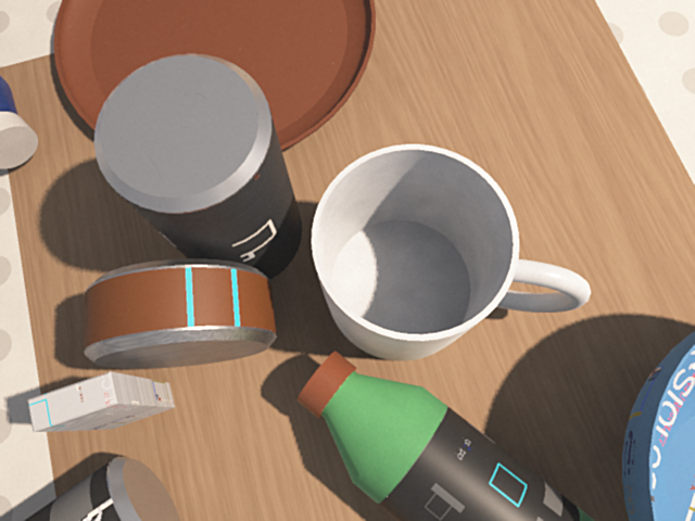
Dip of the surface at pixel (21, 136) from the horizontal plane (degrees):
90
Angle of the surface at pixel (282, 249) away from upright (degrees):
0
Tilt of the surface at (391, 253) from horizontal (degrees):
0
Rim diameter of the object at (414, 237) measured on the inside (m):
0.079
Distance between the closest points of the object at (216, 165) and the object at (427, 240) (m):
0.019
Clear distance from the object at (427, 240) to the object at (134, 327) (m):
0.024
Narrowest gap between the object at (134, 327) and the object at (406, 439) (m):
0.025
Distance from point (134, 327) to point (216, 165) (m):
0.075
